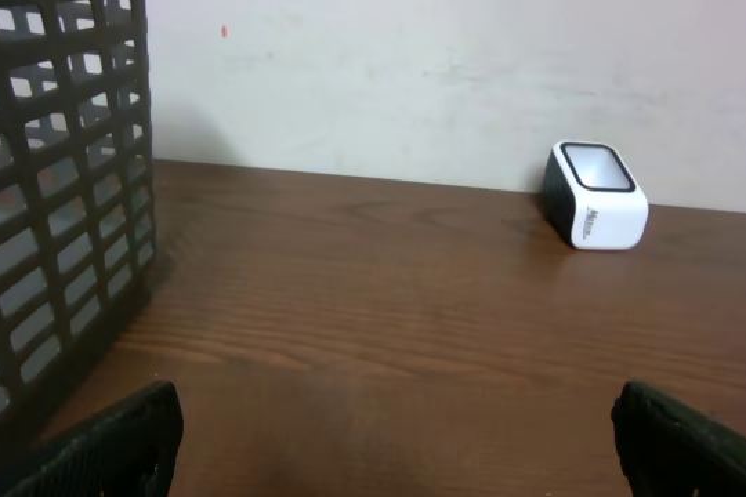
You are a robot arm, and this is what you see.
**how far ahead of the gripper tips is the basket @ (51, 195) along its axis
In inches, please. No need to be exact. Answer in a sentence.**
Ignoring sideways offset, the basket @ (51, 195) is ahead of the fingertips along the tool axis by 5 inches.

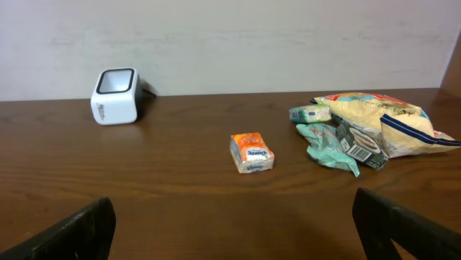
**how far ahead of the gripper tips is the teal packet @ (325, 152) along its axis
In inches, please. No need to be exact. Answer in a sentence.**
Ignoring sideways offset, the teal packet @ (325, 152) is ahead of the fingertips along the tool axis by 10 inches.

